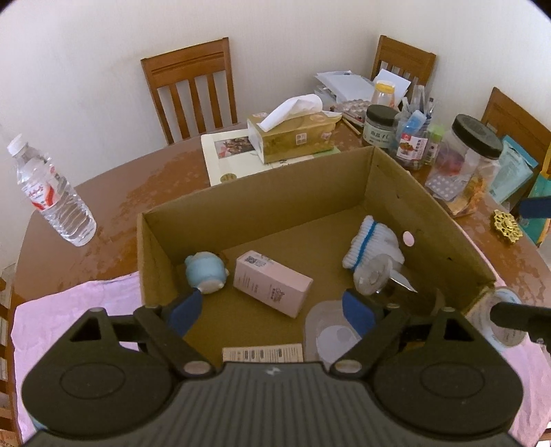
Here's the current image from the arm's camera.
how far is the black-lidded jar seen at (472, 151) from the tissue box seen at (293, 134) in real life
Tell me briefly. Best guess: 10.5 in.
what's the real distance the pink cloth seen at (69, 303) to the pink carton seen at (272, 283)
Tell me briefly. ~11.5 in
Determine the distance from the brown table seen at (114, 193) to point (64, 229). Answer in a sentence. The distance is about 5.3 in.
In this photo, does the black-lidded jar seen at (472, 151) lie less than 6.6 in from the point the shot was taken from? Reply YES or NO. NO.
